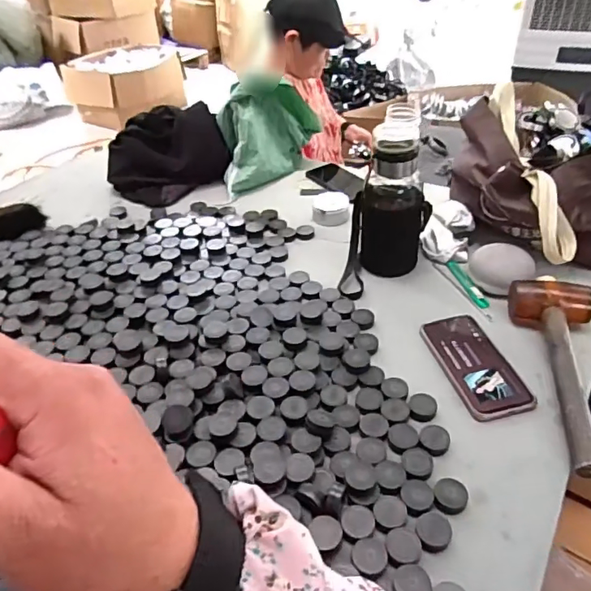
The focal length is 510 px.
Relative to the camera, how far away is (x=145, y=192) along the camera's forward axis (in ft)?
3.39

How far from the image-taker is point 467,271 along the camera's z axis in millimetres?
785

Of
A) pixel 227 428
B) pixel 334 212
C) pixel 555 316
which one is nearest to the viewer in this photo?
pixel 227 428

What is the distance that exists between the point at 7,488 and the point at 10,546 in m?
0.02

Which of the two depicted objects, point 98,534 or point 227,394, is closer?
point 98,534

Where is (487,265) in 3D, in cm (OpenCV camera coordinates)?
(28.3, -4.5, 74.7)

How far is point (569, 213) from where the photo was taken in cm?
72.1

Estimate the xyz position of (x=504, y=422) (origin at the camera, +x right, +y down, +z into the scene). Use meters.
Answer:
(0.241, 0.146, 0.584)

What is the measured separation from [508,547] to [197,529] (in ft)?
1.25

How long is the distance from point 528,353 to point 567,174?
249 millimetres

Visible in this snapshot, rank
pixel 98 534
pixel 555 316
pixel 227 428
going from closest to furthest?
1. pixel 98 534
2. pixel 227 428
3. pixel 555 316

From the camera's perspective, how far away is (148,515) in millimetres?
188

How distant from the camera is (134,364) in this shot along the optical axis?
656mm

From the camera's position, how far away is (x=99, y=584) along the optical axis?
173 millimetres

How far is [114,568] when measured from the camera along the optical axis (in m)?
0.18

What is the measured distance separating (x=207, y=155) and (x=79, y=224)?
317 millimetres

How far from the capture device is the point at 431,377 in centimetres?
63.0

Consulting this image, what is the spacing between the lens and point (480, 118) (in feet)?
2.55

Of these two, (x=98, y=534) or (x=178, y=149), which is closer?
(x=98, y=534)

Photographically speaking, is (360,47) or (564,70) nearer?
(360,47)

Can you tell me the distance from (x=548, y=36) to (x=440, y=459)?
2.25m

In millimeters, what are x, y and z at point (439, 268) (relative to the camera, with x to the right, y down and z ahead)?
(229, -43, 804)

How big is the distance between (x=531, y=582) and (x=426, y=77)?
232.1 cm
